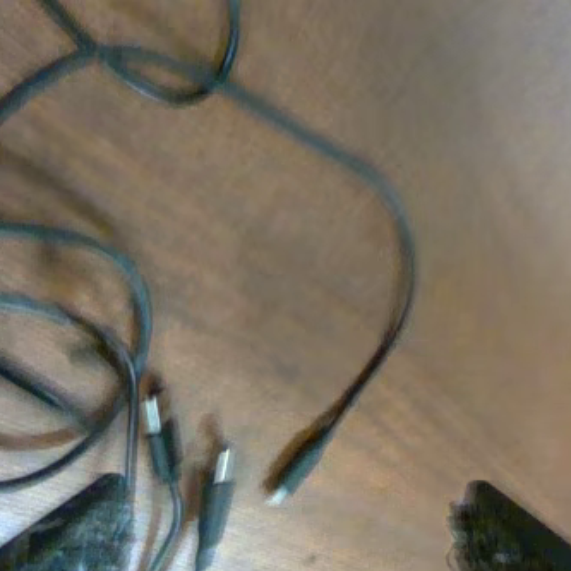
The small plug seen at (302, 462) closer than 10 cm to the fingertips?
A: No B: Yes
A
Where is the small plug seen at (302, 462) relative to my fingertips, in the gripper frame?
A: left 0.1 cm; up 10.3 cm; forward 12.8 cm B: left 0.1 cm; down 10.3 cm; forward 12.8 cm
B
